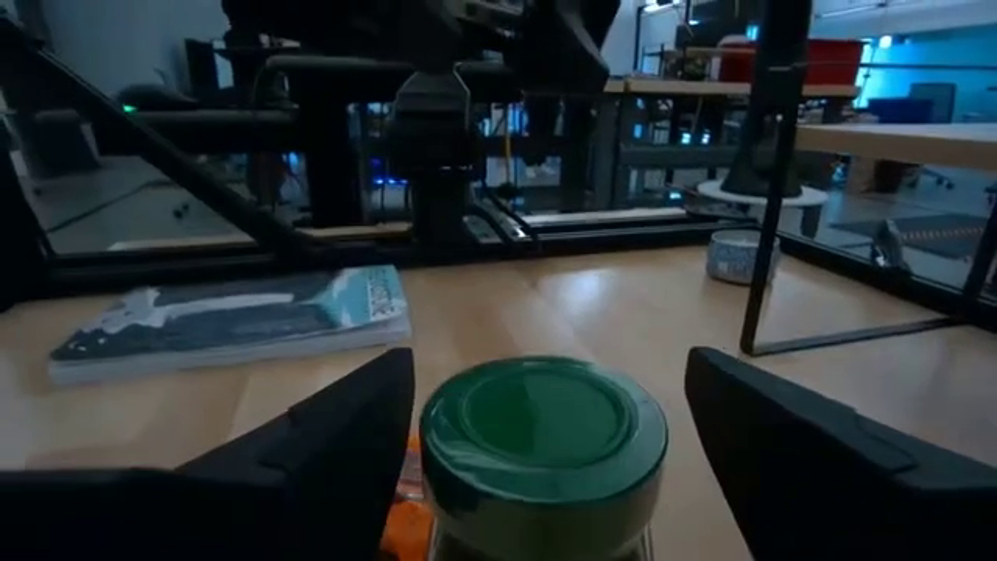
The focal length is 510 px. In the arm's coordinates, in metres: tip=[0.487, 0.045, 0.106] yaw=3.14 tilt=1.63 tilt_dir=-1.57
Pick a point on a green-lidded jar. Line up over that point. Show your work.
Green-lidded jar: at (546, 429)
Going straight down, the gripper lands at: (551, 369)
Error right in the picture ≈ -0.003 m
Error up in the picture ≈ -0.023 m
Picture right, in the arm's axes = (cos(yaw), sin(yaw)) = (cos(3.14), sin(3.14)) = (-1.000, 0.002)
Picture up, in the arm's axes = (-sin(yaw), cos(yaw)) = (-0.002, -1.000)
Move = error right × picture right + error up × picture up = -0.003 × (-1.000, 0.002) + (-0.023) × (-0.002, -1.000) = (0.003, 0.023) m
Goal = tip + move = (0.487, 0.045) + (0.003, 0.023) = (0.490, 0.068) m
Distance to move = √(0.003² + 0.023²) = 0.023 m
Lined up to begin with (within 0.02 m)? 0.023 ≥ 0.02, so no
